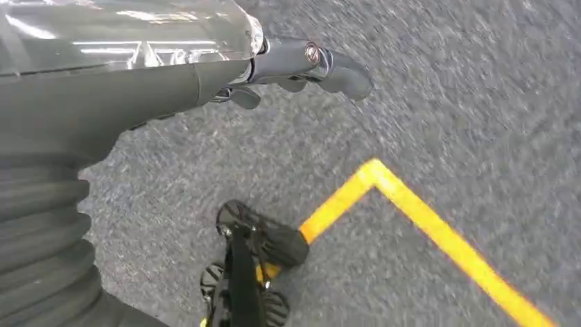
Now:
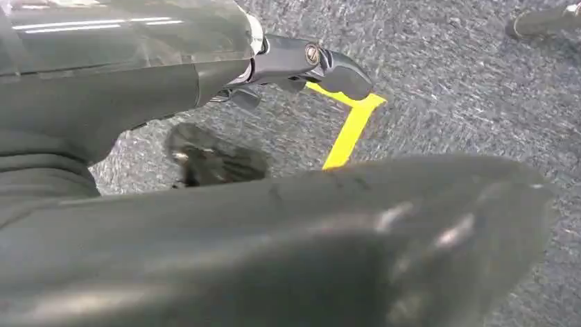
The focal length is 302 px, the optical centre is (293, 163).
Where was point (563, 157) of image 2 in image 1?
out of view
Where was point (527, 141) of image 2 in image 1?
out of view
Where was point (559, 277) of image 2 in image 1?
out of view
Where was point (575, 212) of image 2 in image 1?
out of view
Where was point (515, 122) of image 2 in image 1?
out of view
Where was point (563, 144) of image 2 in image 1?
out of view
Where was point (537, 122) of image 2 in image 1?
out of view
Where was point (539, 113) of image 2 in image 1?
out of view
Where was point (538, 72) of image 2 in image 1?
out of view
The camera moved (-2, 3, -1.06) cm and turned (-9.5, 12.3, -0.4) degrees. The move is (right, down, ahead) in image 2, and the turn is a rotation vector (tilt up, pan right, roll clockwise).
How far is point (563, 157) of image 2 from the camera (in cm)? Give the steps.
Same point in image 1: out of view, so can't triangulate
Depth by eye ~ 70.9 cm
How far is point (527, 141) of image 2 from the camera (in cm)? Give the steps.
Same point in image 1: out of view, so can't triangulate
Depth by eye ~ 69.6 cm
